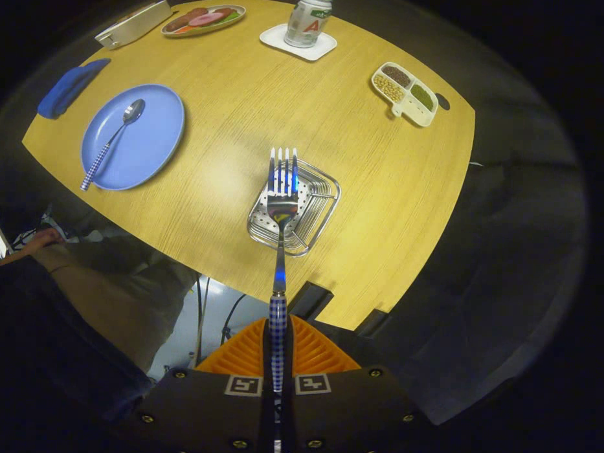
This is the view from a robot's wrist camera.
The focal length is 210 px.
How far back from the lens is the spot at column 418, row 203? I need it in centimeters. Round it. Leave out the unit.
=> 36
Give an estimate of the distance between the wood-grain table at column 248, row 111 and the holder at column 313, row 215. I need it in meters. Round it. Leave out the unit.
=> 0.21
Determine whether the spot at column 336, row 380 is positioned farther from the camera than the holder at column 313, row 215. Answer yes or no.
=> No.
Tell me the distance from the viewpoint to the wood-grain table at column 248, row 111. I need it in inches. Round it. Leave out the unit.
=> 11
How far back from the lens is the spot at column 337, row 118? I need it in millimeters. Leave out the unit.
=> 302
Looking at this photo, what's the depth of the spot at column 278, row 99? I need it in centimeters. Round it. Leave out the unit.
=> 28
